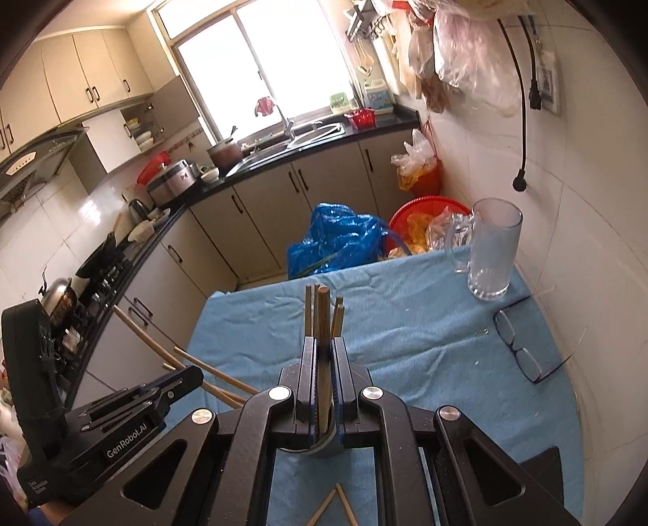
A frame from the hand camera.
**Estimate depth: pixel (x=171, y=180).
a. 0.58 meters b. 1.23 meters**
b

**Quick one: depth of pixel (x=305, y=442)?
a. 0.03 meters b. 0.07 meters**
b

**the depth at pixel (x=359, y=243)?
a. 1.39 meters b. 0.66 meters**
b

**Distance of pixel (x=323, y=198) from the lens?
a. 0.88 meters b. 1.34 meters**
b

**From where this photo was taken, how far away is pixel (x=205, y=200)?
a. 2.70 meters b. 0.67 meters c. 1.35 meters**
c

